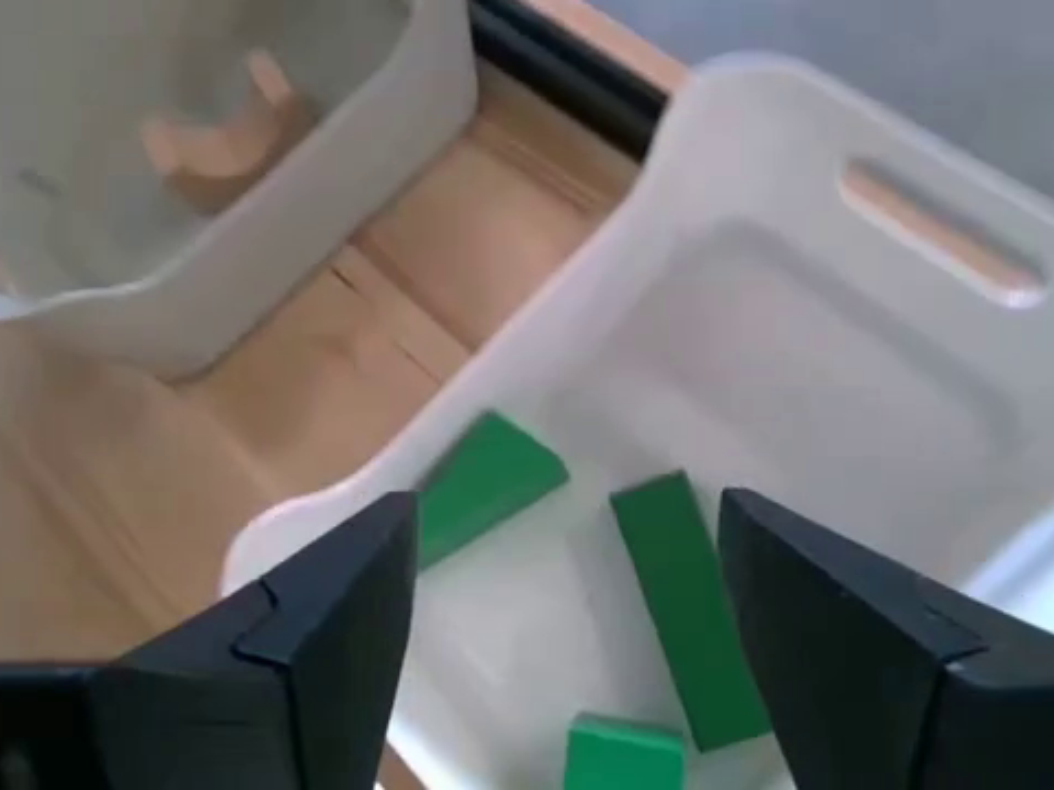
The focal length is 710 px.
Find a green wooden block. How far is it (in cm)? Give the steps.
Pixel: (622, 753)
Edge pixels: (567, 751), (684, 751)
Apparent size = 684 − 567 = 117 px
True size ≈ 3.0 cm
Depth = focal length × true size ÷ apparent size = 710 × 3.0 ÷ 117 = 18.2 cm
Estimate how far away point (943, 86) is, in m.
0.235
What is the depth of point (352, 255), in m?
0.280
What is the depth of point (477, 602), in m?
0.231
